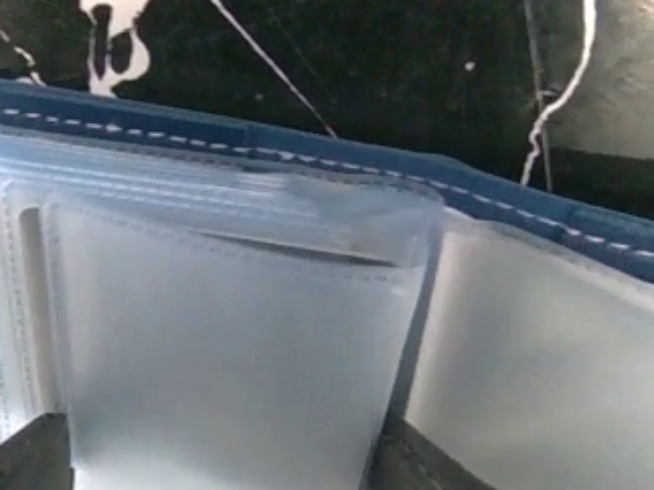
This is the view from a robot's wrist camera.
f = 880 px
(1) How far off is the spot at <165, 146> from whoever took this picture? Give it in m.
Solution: 0.117 meters.
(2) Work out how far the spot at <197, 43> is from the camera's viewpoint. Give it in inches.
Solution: 4.6 inches.
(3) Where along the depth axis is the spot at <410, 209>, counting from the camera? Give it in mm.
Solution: 116 millimeters.
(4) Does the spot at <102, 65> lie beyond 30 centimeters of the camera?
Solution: No.
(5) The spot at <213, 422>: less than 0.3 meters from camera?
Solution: Yes.
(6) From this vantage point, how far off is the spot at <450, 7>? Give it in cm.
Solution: 11.0 centimeters.
